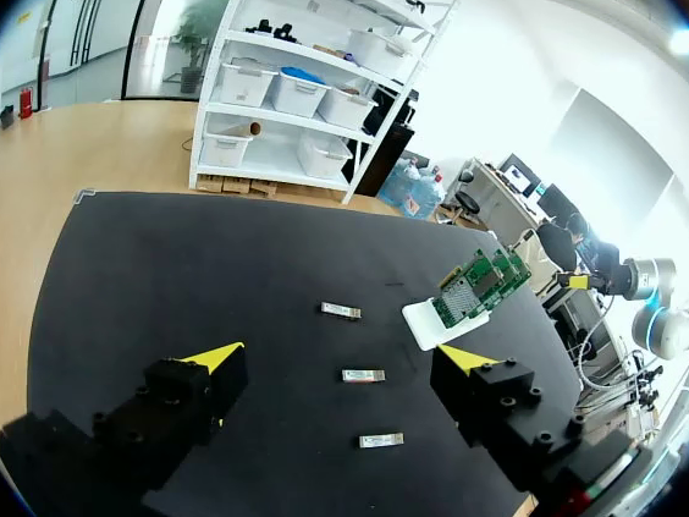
> What's the depth of the spot at (200, 450) in this frame in centimeters?
15.9 centimetres
> What's the depth of the modules @ (363, 377) in this frame in centimeters?
28.4 centimetres
> What's the depth of the spot at (546, 194) in this frame in centimeters?
222.9 centimetres
> What's the depth of the spot at (306, 424) in this frame in centimeters?
22.5 centimetres
